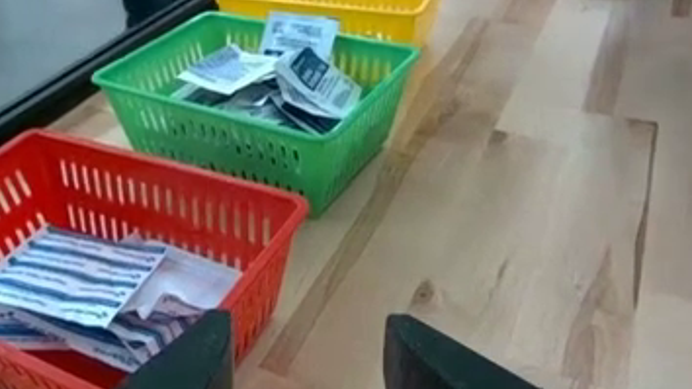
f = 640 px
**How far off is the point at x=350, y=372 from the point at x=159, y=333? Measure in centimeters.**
about 7.9 cm

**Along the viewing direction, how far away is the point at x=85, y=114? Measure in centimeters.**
about 42.5 cm

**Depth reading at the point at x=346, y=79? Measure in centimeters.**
about 37.5 cm

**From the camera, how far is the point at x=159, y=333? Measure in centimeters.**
about 22.9 cm

